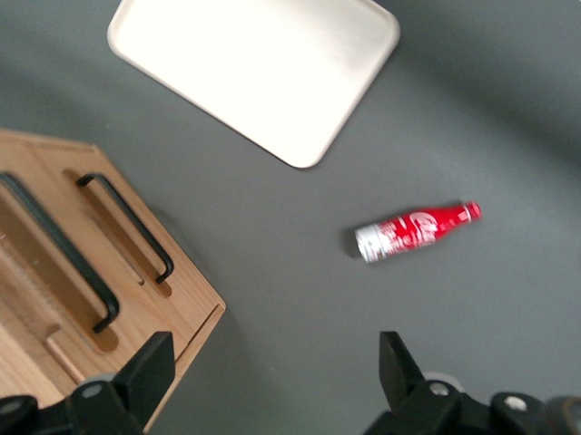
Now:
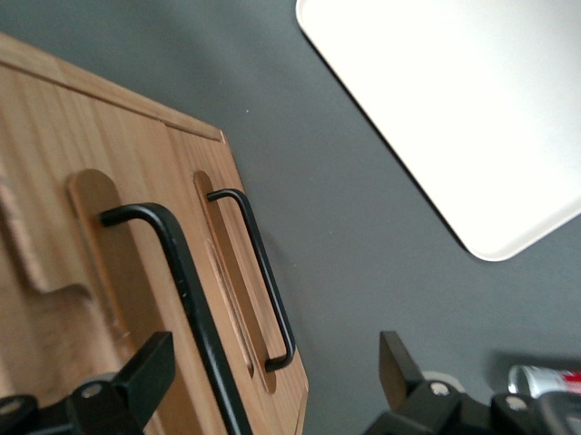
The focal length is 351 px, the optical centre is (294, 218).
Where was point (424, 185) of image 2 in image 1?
[245, 132]
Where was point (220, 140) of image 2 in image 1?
[92, 151]
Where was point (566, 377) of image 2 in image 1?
[381, 224]
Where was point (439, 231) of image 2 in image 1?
[268, 160]
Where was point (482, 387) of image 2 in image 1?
[342, 257]
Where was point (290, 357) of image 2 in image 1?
[170, 268]
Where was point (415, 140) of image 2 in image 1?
[226, 103]
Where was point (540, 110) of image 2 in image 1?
[298, 54]
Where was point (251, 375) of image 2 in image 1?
[142, 286]
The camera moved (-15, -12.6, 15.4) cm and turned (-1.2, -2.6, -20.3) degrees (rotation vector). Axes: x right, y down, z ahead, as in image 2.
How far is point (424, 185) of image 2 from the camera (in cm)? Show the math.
Same point in image 1: (245, 132)
Lens distortion: small
Without the rotation = (245, 132) rotated by (1.2, 2.6, 20.3) degrees = (295, 116)
Disparity in x = 295 - 424 = -129 px
Pixels from centre = 295 - 294 = 1 px
Depth = (focal length * move right - pixels from centre * move ahead) / disparity = (351 * (-15) - 1 * 15.4) / (-129) = (-5265 - 15.4) / (-129) = -5280.4 / (-129) = 40.9 cm
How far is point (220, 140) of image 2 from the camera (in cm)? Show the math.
Same point in image 1: (92, 151)
Lens distortion: small
Without the rotation = (92, 151) rotated by (1.2, 2.6, 20.3) degrees = (147, 83)
Disparity in x = 147 - 220 = -73 px
Pixels from centre = 147 - 294 = -147 px
Depth = (focal length * move right - pixels from centre * move ahead) / disparity = (351 * (-15) - (-147) * 15.4) / (-73) = (-5265 - (-2263.8)) / (-73) = -3001.2 / (-73) = 41.1 cm
